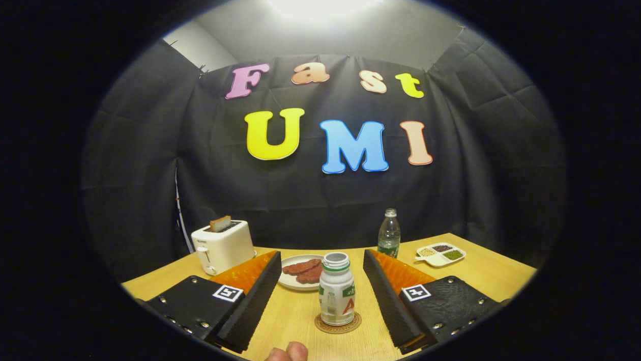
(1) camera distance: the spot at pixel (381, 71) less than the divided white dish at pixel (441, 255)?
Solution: No.
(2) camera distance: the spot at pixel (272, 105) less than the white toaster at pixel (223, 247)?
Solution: No.
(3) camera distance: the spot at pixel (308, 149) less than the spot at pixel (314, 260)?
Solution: No.
